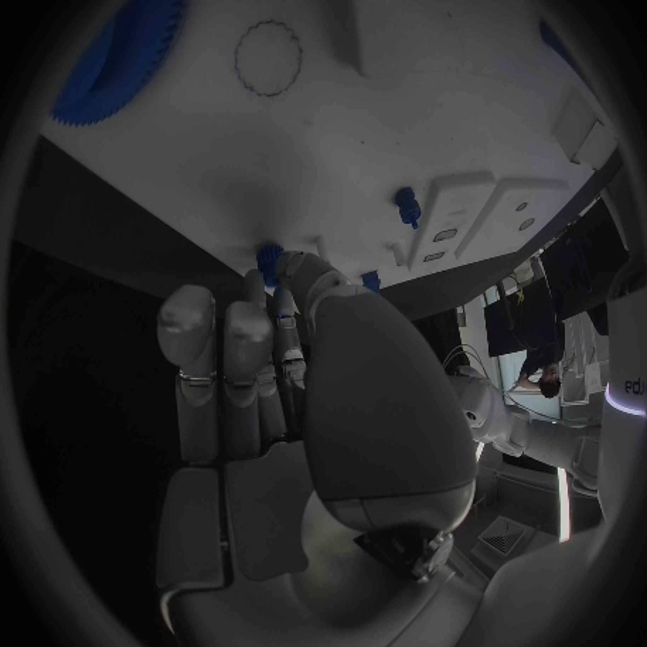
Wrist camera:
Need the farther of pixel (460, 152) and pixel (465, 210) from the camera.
Pixel (465, 210)
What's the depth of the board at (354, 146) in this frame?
7.9 centimeters
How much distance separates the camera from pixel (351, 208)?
12.0 centimeters
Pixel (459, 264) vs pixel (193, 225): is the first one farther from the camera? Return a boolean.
True
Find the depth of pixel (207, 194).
8.2 centimeters
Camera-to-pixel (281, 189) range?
9.4 centimeters
